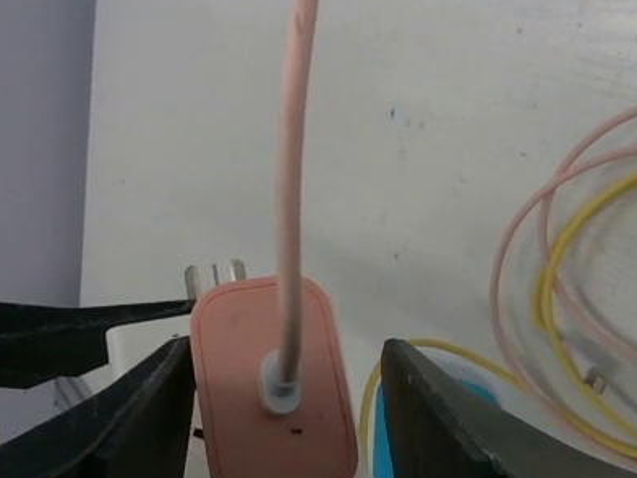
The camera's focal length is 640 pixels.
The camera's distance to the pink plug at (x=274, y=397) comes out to 11.9 cm.
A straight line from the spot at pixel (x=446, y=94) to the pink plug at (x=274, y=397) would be 18.1 cm long.
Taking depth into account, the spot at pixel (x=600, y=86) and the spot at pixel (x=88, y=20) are 48.5 cm apart.
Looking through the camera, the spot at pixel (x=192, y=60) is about 41.7 cm away.
